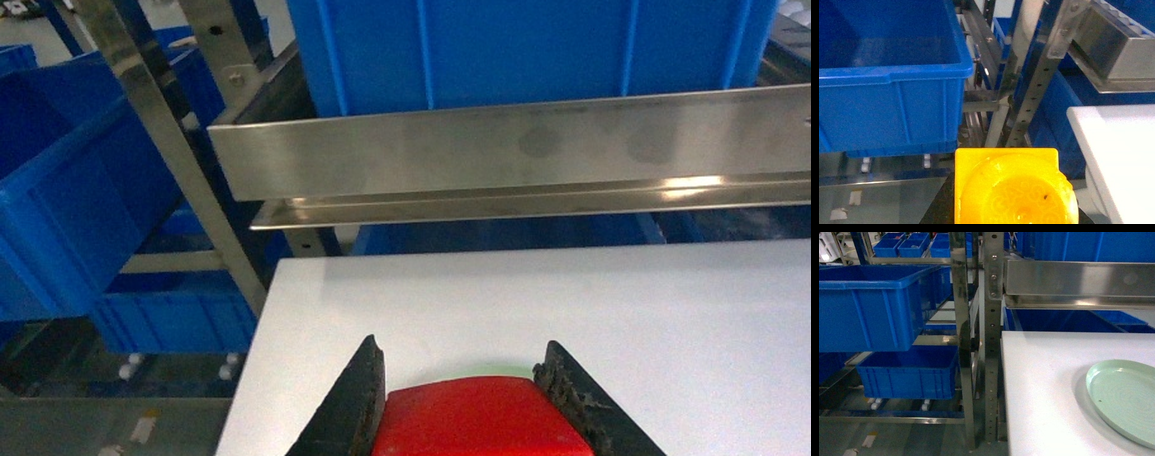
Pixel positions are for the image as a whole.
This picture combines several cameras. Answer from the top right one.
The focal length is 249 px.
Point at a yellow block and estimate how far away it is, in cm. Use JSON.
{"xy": [1014, 210], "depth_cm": 6.3}
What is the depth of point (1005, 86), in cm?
61.2
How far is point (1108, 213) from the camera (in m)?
0.384
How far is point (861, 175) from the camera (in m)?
0.954
